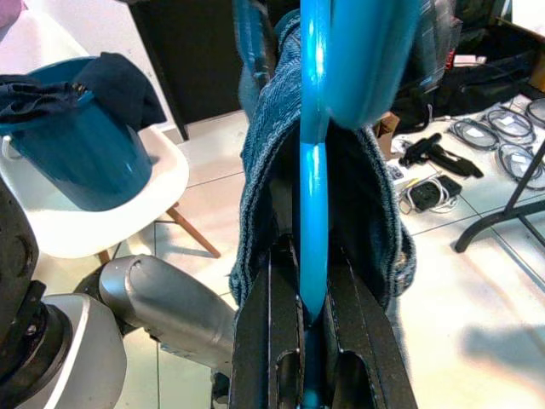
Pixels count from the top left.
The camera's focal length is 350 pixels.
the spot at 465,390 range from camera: 83 centimetres
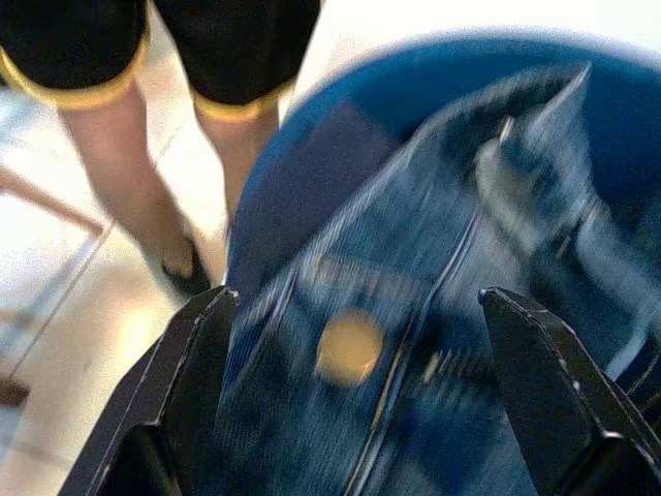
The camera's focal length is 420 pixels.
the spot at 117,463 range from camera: 6 centimetres
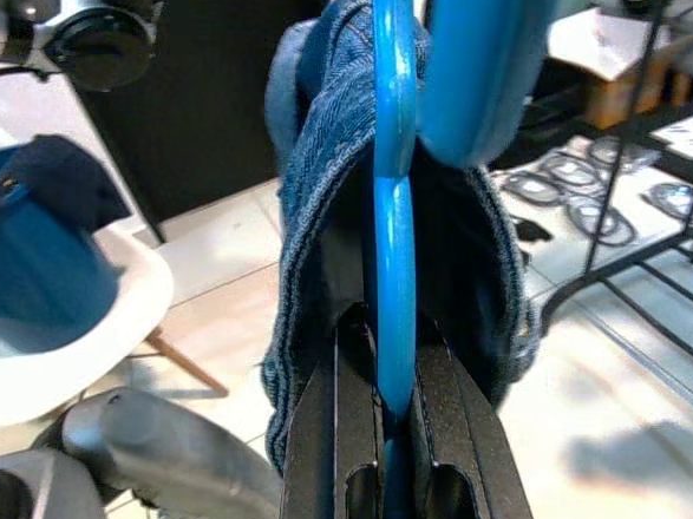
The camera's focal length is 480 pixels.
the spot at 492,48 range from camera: 8 centimetres
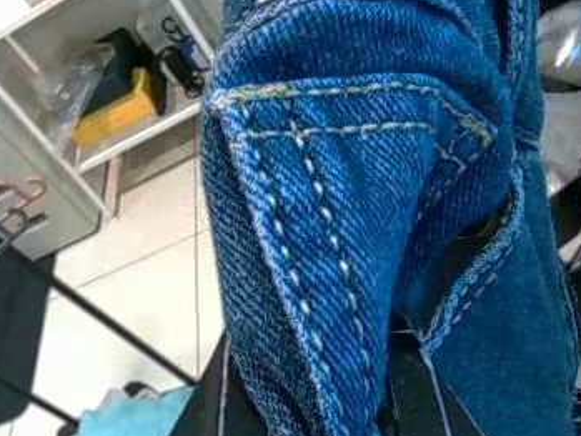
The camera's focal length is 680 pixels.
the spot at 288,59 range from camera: 8 centimetres
